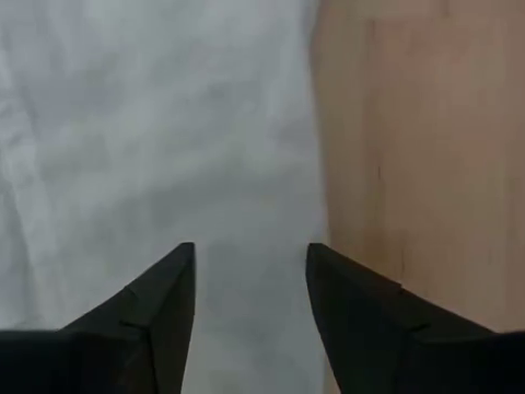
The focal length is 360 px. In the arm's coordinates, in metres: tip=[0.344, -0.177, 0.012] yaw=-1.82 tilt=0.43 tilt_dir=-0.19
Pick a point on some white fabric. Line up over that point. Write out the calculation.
White fabric: at (94, 124)
Spot straight below the gripper: (258, 259)
Offset right in the picture ≈ -0.054 m
Offset up in the picture ≈ 0.045 m
Picture right, in the arm's axes = (cos(yaw), sin(yaw)) = (cos(-1.82), sin(-1.82)) = (-0.247, -0.969)
Picture up, in the arm's axes = (-sin(yaw), cos(yaw)) = (0.969, -0.247)
Move = offset right * picture right + offset up * picture up = -0.054 * (-0.247, -0.969) + 0.045 * (0.969, -0.247) = (0.057, 0.041) m
Target = tip + move = (0.344, -0.177) + (0.057, 0.041) = (0.401, -0.136) m
Distance to move = sqrt(0.057^2 + 0.041^2) = 0.070 m
Already lined up (within 0.02 m)? 0.070 >= 0.02, so no
